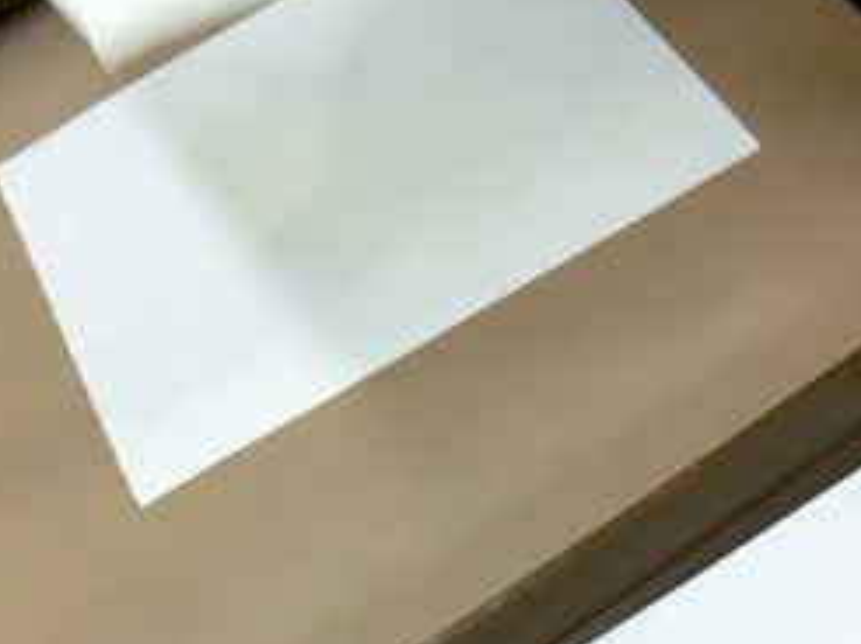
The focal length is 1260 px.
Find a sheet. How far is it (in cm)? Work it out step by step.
Position in the image: (386, 152)
Opposite edges: (63, 338), (632, 7)
Size in pixels = √((632 - 63)² + (338 - 7)²) = 658 px
Physical size ≈ 29.7 cm
Distance = focal length · physical size / size in pixels = 1260 · 29.7 / 658 = 56.9 cm
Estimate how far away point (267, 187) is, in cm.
55.2
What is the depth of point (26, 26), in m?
0.637
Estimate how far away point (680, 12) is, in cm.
54.2
